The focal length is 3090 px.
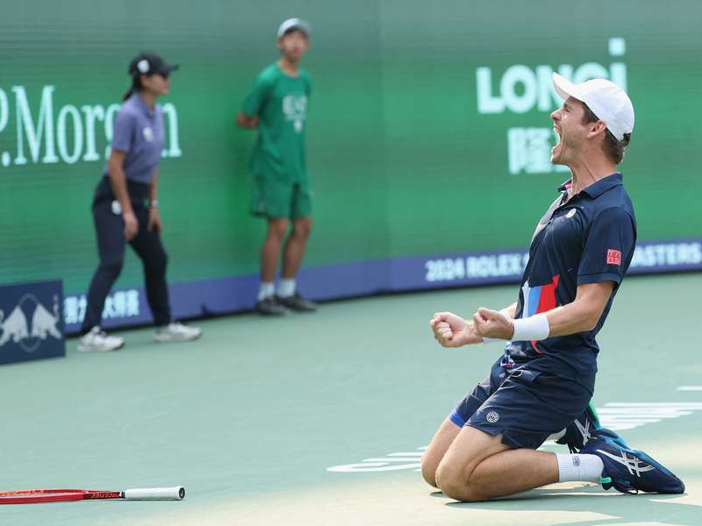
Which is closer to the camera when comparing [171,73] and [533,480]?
[533,480]

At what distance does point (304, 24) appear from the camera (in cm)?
2214

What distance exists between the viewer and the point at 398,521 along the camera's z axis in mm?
9516

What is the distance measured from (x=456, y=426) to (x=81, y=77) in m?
10.8

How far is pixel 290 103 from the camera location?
22.6m

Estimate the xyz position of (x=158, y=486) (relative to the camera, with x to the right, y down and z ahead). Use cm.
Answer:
(-69, 80, 1109)

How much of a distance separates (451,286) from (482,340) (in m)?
16.1

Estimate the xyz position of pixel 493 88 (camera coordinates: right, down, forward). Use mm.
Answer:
(1187, -1450, 25755)

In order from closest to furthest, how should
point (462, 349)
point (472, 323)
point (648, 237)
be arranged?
point (472, 323) < point (462, 349) < point (648, 237)

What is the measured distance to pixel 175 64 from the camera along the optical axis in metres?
22.2

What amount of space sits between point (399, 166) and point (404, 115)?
1.37 feet

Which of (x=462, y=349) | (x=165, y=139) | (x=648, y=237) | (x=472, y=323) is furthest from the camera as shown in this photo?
(x=648, y=237)

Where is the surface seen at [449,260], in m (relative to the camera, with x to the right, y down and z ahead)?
(0.82, -0.02, 25.82)

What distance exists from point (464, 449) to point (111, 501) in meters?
1.33

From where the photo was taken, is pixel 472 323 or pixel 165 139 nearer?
pixel 472 323

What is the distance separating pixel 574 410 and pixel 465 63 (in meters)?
15.7

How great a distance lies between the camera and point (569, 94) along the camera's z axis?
32.6 ft

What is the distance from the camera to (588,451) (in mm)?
10105

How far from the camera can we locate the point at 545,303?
32.8ft

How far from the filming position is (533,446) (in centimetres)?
1008

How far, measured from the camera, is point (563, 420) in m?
10.00

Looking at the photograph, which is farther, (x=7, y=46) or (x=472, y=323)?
(x=7, y=46)

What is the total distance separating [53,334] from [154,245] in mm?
1248
